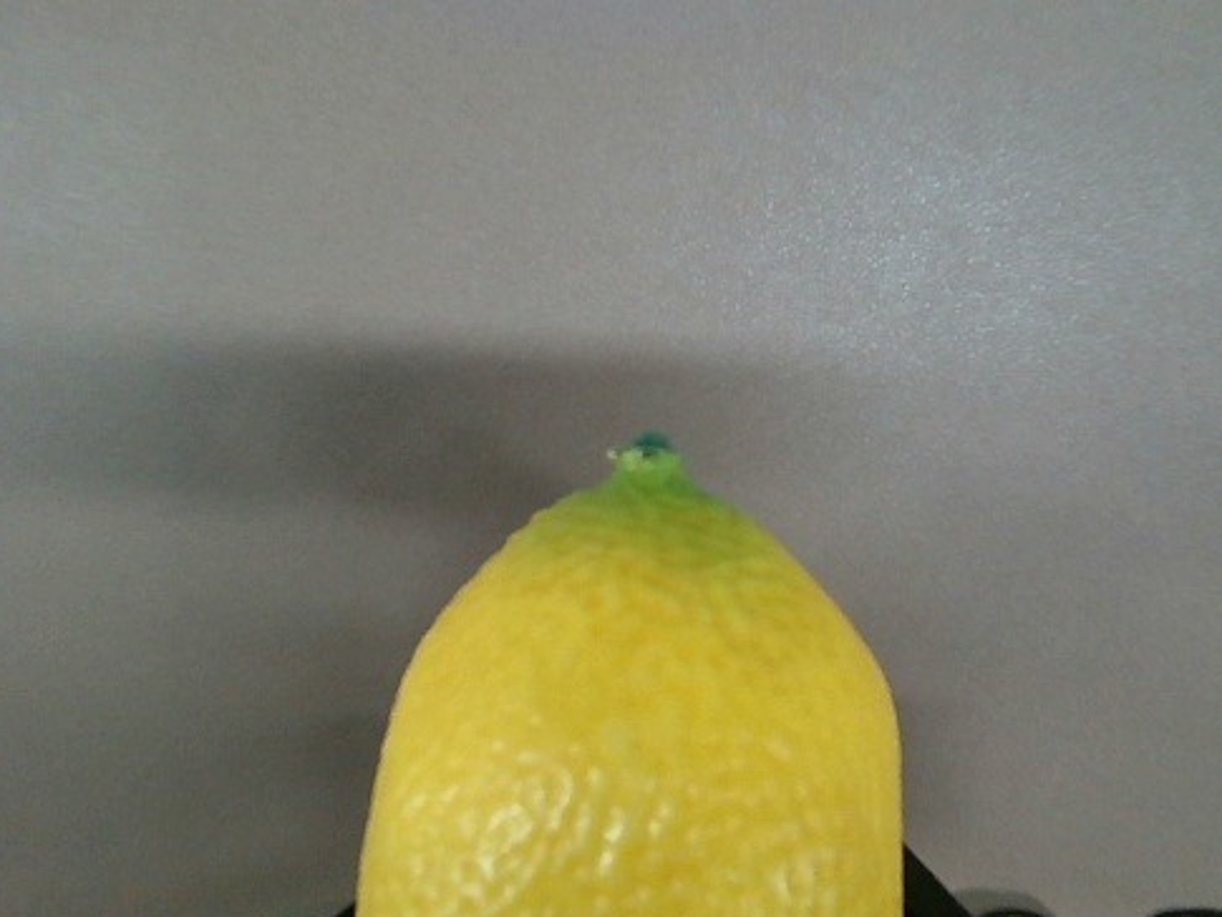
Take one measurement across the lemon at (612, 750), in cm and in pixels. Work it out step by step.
Actual size ~ 5.3 cm
Opposite edges: (381, 750), (898, 750)
Size in the image = 898 - 381 = 517 px
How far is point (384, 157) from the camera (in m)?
0.18
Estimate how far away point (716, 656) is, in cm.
9.0
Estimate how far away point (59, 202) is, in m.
0.18
